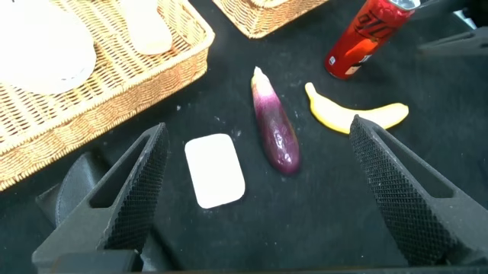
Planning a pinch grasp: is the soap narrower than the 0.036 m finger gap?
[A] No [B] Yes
A
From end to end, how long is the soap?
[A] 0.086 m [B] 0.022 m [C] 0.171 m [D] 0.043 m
A
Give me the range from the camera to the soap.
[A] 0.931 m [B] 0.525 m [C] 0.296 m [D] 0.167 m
C
